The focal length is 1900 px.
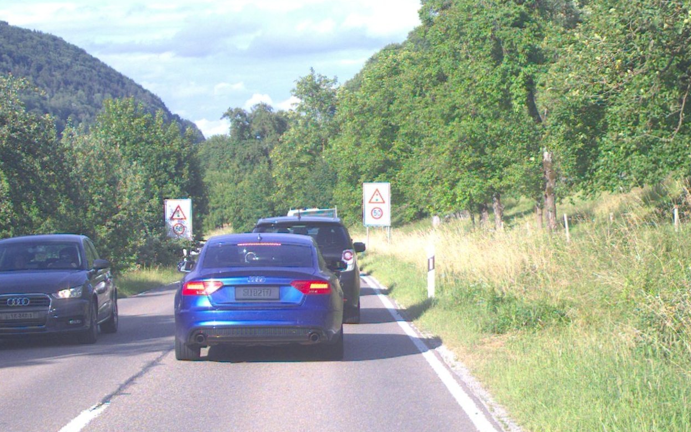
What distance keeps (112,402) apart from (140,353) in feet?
19.5

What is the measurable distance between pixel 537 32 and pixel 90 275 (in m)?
25.0

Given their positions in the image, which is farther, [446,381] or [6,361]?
[6,361]

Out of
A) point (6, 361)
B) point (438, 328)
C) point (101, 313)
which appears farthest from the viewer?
point (438, 328)

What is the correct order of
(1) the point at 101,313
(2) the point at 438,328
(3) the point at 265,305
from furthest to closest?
1. (2) the point at 438,328
2. (1) the point at 101,313
3. (3) the point at 265,305

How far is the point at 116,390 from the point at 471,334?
26.0 ft

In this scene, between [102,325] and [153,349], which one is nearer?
[153,349]

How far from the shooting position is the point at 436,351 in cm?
2176

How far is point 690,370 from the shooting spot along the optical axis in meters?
14.5

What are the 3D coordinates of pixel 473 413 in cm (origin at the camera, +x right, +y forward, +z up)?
(101, 1505, -155)

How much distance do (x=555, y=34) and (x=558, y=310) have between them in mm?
25538

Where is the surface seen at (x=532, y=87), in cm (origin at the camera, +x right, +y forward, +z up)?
(473, 4811, 322)

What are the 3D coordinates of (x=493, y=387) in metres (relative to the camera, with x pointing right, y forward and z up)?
(1.37, 17.61, -1.58)

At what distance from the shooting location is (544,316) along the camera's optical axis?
2480 cm

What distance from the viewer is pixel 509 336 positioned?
76.1ft

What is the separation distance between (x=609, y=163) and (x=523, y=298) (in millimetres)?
17865

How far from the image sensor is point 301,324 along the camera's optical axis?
19681 mm

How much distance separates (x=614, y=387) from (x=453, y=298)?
52.3ft

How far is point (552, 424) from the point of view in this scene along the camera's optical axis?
13.6 metres

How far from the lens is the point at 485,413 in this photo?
15.1 meters

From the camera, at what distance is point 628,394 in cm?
1417

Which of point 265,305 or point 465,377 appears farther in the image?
point 265,305

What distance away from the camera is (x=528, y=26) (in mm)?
48534
